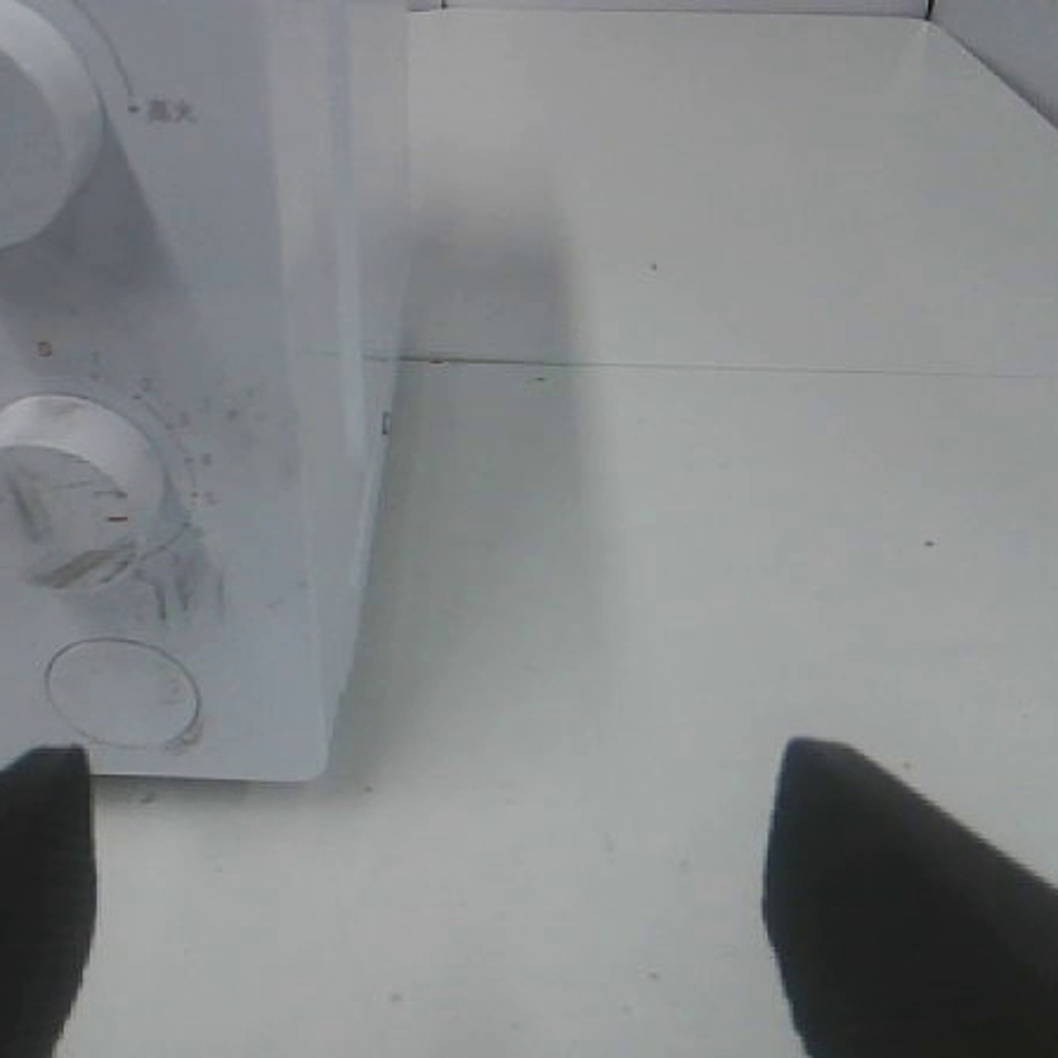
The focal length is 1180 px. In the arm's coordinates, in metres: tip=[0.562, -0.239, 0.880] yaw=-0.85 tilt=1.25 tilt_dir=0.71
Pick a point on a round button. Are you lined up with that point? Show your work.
Round button: at (116, 690)
Going straight down, the gripper lands: below the picture
Offset right in the picture ≈ -0.067 m
Offset up in the picture ≈ 0.116 m
Picture right, in the arm's axes = (cos(yaw), sin(yaw)) = (cos(-0.85), sin(-0.85)) = (0.660, -0.751)
Picture up, in the arm's axes = (-sin(yaw), cos(yaw)) = (0.751, 0.660)
Move = offset right × picture right + offset up × picture up = -0.067 × (0.660, -0.751) + 0.116 × (0.751, 0.660) = (0.043, 0.127) m
Target = tip + move = (0.562, -0.239) + (0.043, 0.127) = (0.605, -0.112) m
Length of the move = √(0.043² + 0.127²) = 0.134 m
Lined up (within 0.02 m)? 0.134 ≥ 0.02, so no
